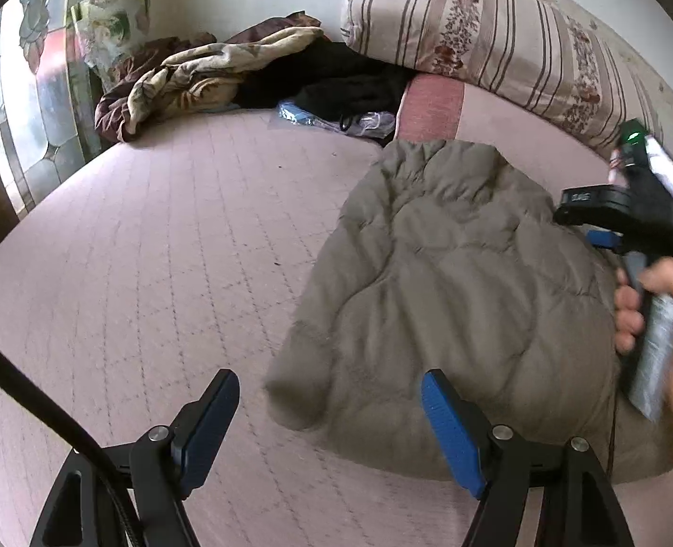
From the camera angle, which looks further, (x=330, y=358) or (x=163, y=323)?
(x=163, y=323)

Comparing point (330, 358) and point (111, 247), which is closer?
point (330, 358)

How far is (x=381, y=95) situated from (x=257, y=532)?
68.2 cm

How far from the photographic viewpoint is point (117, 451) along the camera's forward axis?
5.5 centimetres

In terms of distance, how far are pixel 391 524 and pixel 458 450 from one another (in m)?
0.129

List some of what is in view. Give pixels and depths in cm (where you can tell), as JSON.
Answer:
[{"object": "puffy olive-grey jacket", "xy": [452, 282]}, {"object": "pink quilted bed", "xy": [167, 263], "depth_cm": 25.4}, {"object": "plastic bag", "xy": [370, 126], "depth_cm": 52.4}, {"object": "crumpled brown-and-cream blanket", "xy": [181, 82], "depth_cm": 45.2}, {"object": "window", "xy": [34, 111]}]

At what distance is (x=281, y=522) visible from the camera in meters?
0.129

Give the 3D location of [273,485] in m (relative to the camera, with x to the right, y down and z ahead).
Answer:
(-0.040, 0.133, 0.146)

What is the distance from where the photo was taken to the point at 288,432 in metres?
0.174

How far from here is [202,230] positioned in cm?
29.4

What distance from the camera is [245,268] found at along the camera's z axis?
26.6 centimetres

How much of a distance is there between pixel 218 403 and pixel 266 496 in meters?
0.109

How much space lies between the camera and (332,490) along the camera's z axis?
15.0 centimetres

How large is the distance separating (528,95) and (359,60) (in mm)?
361

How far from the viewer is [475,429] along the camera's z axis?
0.229 feet

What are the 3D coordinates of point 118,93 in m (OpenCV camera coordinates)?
(-0.497, -0.434, 0.438)

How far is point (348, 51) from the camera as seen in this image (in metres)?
0.509
